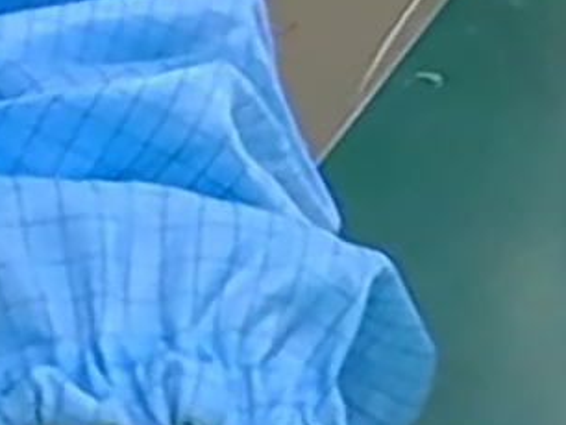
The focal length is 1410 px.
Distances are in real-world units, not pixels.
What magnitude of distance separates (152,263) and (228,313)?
0.50 inches

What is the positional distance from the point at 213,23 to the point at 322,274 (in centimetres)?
8.5

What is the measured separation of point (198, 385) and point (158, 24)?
100mm

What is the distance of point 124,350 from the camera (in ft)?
0.617

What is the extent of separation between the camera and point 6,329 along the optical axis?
0.189 m

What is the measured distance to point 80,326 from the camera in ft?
0.619

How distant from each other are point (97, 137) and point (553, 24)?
0.359 m

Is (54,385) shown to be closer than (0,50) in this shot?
Yes

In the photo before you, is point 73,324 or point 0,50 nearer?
point 73,324

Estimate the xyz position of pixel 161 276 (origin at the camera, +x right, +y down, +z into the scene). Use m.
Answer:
(-0.017, 0.009, 0.196)

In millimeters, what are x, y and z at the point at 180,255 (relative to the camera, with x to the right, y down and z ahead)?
(-14, 6, 197)

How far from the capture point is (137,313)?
0.632 ft

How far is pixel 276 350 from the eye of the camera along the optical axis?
0.195m

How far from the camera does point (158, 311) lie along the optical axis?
0.193 meters

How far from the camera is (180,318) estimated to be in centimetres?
19.2

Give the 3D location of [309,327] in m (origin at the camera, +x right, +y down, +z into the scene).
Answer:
(0.004, 0.016, 0.200)

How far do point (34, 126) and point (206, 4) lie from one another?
0.067 m

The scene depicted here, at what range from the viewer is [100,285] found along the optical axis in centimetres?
19.2

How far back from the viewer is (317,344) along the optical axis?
20.1cm
